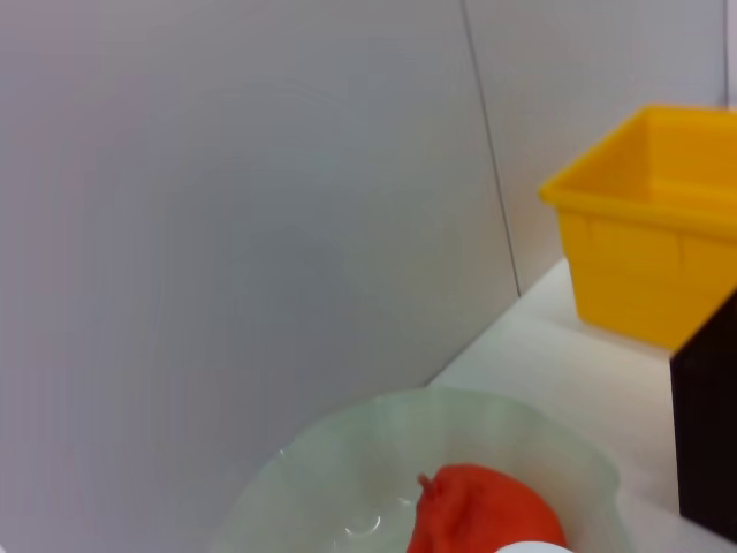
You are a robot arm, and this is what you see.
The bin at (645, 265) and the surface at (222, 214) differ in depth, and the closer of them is the surface at (222, 214).
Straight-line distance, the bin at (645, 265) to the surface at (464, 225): 133 millimeters.
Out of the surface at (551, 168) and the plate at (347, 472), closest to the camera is the plate at (347, 472).
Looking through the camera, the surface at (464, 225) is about 528 millimeters away.
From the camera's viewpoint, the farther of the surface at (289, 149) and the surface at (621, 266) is the surface at (621, 266).
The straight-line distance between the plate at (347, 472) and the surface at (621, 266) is 223 millimeters.
